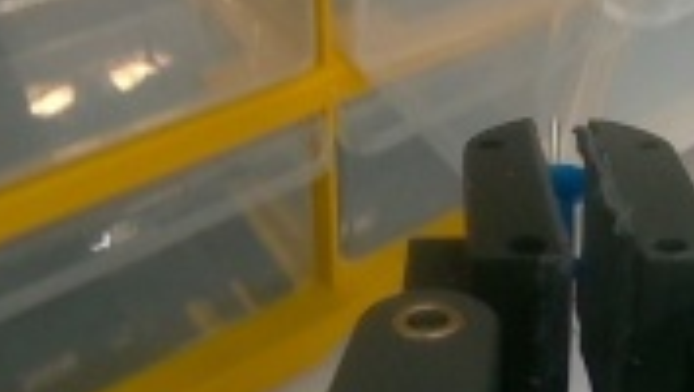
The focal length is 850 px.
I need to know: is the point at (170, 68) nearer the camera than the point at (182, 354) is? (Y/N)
Y

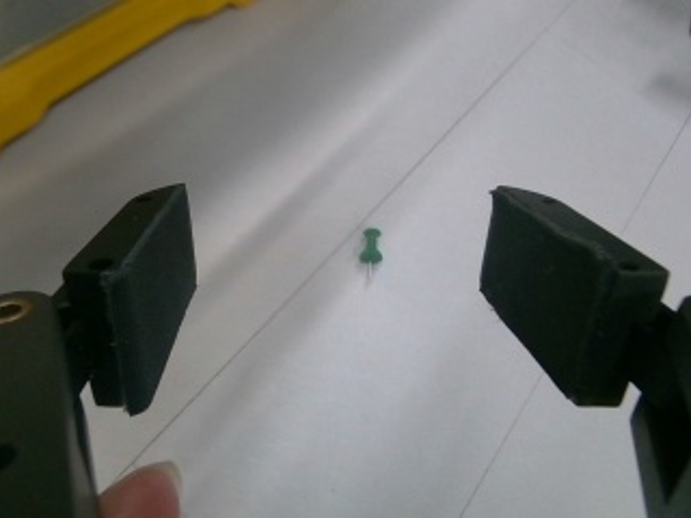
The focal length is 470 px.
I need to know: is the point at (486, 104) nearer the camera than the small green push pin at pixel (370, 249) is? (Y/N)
N

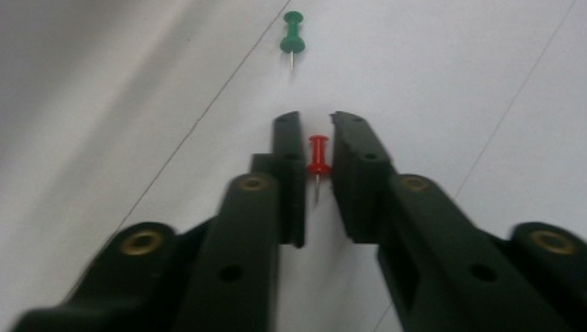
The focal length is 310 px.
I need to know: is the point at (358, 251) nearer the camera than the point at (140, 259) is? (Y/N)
N

